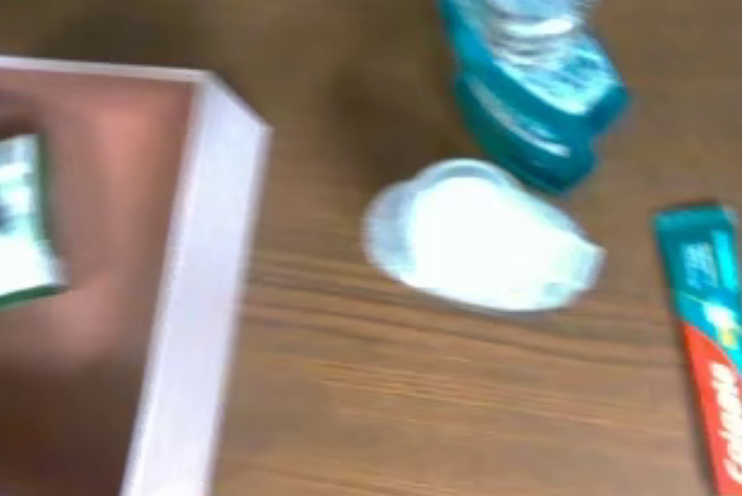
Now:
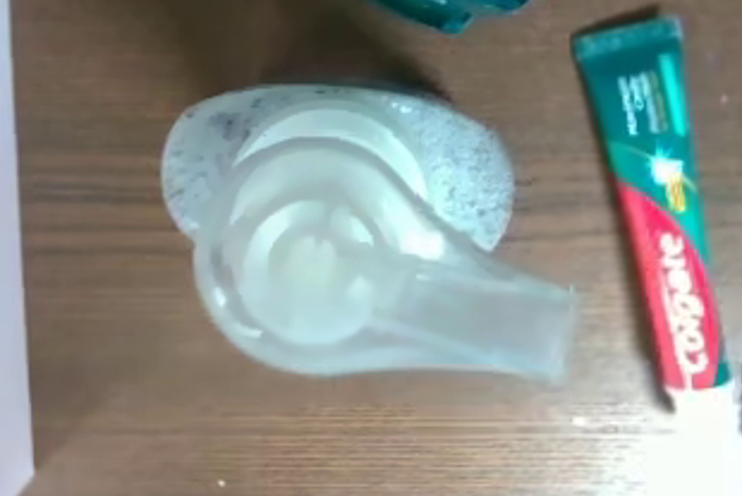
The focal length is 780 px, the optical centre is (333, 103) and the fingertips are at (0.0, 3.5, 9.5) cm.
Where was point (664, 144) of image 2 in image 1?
[717, 296]
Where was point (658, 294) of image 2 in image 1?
[712, 414]
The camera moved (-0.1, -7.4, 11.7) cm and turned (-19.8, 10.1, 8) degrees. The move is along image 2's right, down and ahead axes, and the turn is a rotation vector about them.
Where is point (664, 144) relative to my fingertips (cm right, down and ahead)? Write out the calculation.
Match in image 1: (717, 296)
Lens distortion: small
With the camera's turn undone = (717, 296) rotated by (19.8, -10.1, -8) degrees = (557, -23)
Parallax in y = -23 - 144 = -167 px
Pixels from centre = -23 - 103 = -126 px
Depth = (focal length * move down - pixels from centre * move ahead) / parallax = (780 * (-7.4) - (-126) * 11.7) / (-167) = (-5772 - (-1474.2)) / (-167) = -4297.8 / (-167) = 25.7 cm
Right of the camera = (x - centre x) * depth / focal length = (664 - 333) * 25.7 / 780 = 10.9 cm
Down from the camera = (y - centre y) * depth / focal length = (144 - 103) * 25.7 / 780 = 1.4 cm
From the fingertips = (right, down, depth) - fingertips = (10.9, 1.4, 25.7) - (0.0, 3.5, 9.5) = (10.9, -2.1, 16.2) cm
Between the fingers? no
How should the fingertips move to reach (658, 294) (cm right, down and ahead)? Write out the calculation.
Match in image 1: (712, 414)
Lens distortion: small
With the camera's turn undone = (712, 414) rotated by (19.8, -10.1, -8) degrees = (553, 80)
Parallax in y = 80 - 294 = -214 px
Pixels from centre = 80 - 103 = -23 px
Depth = (focal length * move down - pixels from centre * move ahead) / parallax = (780 * (-7.4) - (-23) * 11.7) / (-214) = (-5772 - (-269.1)) / (-214) = -5502.9 / (-214) = 25.7 cm
Right of the camera = (x - centre x) * depth / focal length = (658 - 333) * 25.7 / 780 = 10.7 cm
Down from the camera = (y - centre y) * depth / focal length = (294 - 103) * 25.7 / 780 = 6.3 cm
From the fingertips = (right, down, depth) - fingertips = (10.7, 6.3, 25.7) - (0.0, 3.5, 9.5) = (10.7, 2.8, 16.2) cm
Between the fingers? no
